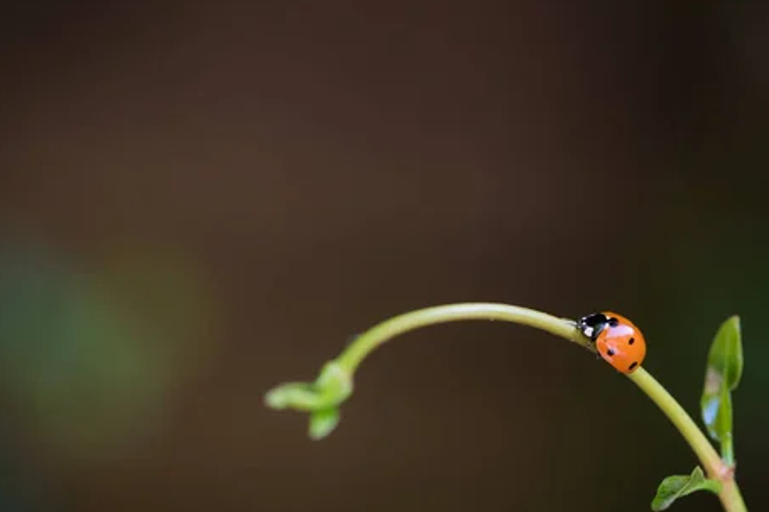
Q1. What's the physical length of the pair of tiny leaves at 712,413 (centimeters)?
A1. 1.8

